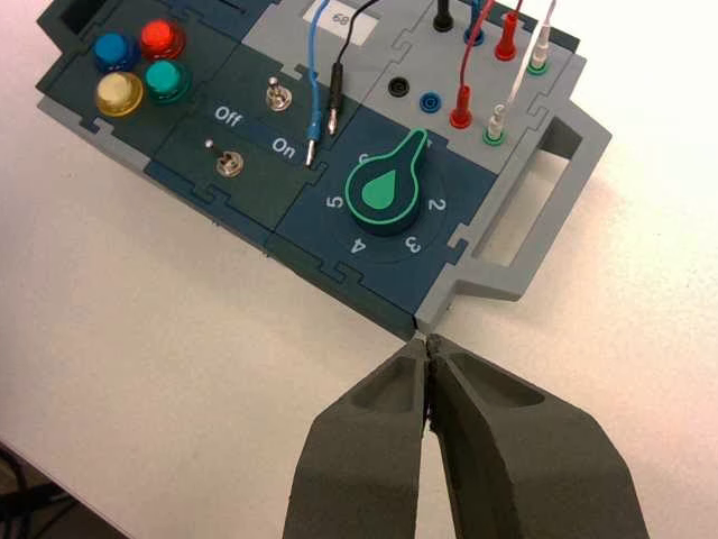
Estimate depth: the green knob @ (388, 190). Reply in plain English.
Answer:
Along the camera's viewing axis, the green knob @ (388, 190) is 26.9 cm out.
From this vantage point, how far off is the spot at pixel (93, 65)? Reply in plain English.
Answer:
The spot at pixel (93, 65) is at a depth of 34.5 cm.
Determine the distance from the spot at pixel (623, 211) to the green knob @ (388, 190). Reply in plain English.
Answer:
A string stretched from the spot at pixel (623, 211) to the green knob @ (388, 190) would measure 20.4 cm.
Let me know the depth of the spot at pixel (623, 211). Reply in plain English.
Answer:
Measured from the camera, the spot at pixel (623, 211) is 35.2 cm away.
Depth of the spot at pixel (210, 37) from the viewer? Reply in plain English.
Answer:
As far as I can tell, the spot at pixel (210, 37) is 33.9 cm from the camera.
What distance is the spot at pixel (607, 281) from the camera at? Reply in plain English.
Answer:
Looking through the camera, the spot at pixel (607, 281) is about 34.2 cm away.
The spot at pixel (97, 136) is how far from the camera? Reply in plain English.
Answer:
The camera depth at the spot at pixel (97, 136) is 33.3 cm.
